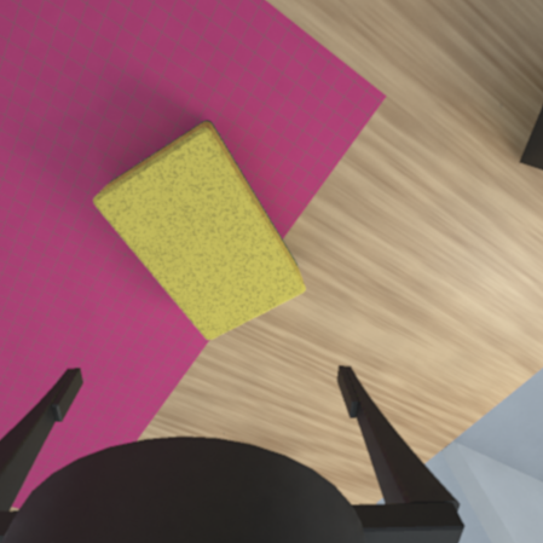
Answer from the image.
How far away does the sponge at (202, 232) sit from the point where this was shot?
It's about 19.7 centimetres away.
Pick the nearer of the point at (468, 310) and the point at (473, 445).
The closer one is the point at (468, 310).
How distant is the point at (466, 501) from the sponge at (202, 232)?
About 223.7 centimetres, straight-line.
In this photo, does the point at (347, 263) lie less than 20 centimetres from the point the shot was taken from? (yes/no)
no
Where along the depth axis is the point at (27, 270), counting from the camera?
Approximately 23.0 centimetres.
depth check: the point at (466, 501) beyond the point at (491, 102)? (yes/no)
yes
